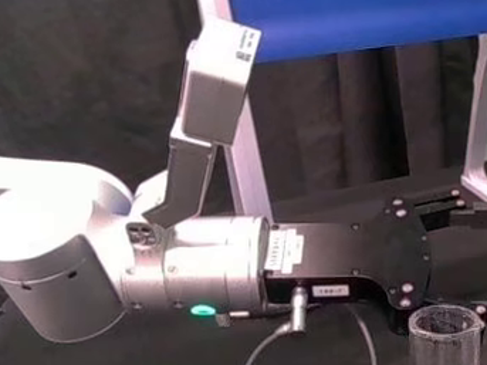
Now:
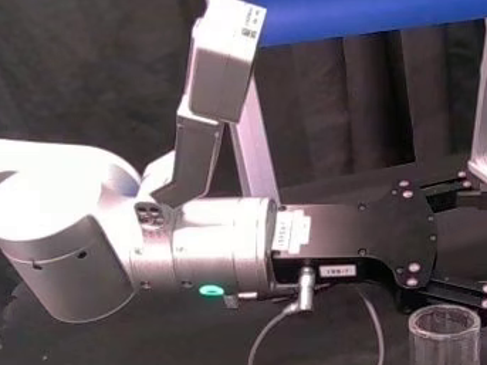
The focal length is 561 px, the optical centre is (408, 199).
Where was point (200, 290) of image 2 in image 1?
[192, 310]
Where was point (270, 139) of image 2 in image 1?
[263, 151]
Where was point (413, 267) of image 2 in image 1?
[406, 288]
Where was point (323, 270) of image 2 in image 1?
[315, 290]
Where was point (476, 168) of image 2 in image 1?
[469, 183]
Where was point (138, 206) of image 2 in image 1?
[129, 226]
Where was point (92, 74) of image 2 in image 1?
[85, 85]
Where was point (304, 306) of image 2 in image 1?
[296, 326]
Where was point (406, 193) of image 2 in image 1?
[400, 212]
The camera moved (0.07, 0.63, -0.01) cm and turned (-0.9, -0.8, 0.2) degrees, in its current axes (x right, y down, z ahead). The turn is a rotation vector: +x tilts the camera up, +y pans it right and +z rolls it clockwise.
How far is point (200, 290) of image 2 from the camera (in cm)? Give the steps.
Match in image 1: (192, 310)
Lens distortion: small
Without the rotation = (192, 310) rotated by (0.9, 0.8, -0.2) degrees = (202, 301)
Disparity in y = 301 - 290 = 11 px
Pixels from centre = 301 - 199 = 102 px
Depth = (focal length * move down - pixels from centre * move ahead) / disparity = (561 * 0.63 - 102 * (-0.01)) / 11 = (353.43 - (-1.02)) / 11 = 354.45 / 11 = 32.2 cm
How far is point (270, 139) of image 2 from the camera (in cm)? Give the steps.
Match in image 1: (263, 151)
Lens distortion: small
Without the rotation = (263, 151) rotated by (0.9, 0.8, -0.2) degrees = (271, 143)
Disparity in y = 143 - 139 = 4 px, too small to triangulate
Depth ≈ 111.1 cm
